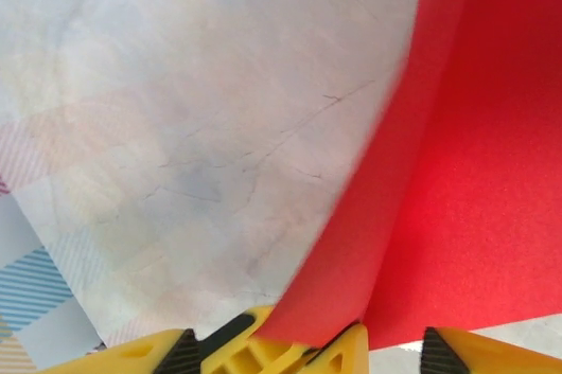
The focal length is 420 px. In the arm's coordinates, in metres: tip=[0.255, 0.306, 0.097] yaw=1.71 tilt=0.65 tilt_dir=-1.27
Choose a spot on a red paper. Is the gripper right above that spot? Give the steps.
Red paper: pixel (492, 207)
Spot straight below the gripper: (444, 192)
Gap right in the picture ≈ 0.016 m
Gap up in the picture ≈ -0.001 m
Picture right, in the arm's axes = (cos(yaw), sin(yaw)) = (cos(1.71), sin(1.71)) = (-0.139, 0.990)
Picture up, in the arm's axes = (-sin(yaw), cos(yaw)) = (-0.990, -0.139)
Move = gap right * picture right + gap up * picture up = 0.016 * (-0.139, 0.990) + (-0.001) * (-0.990, -0.139) = (-0.001, 0.016) m
Goal = tip + move = (0.255, 0.306) + (-0.001, 0.016) = (0.254, 0.322) m
Length of the move = sqrt((-0.001)^2 + 0.016^2) = 0.016 m
Lined up (within 0.02 m)? 0.016 < 0.02, so yes
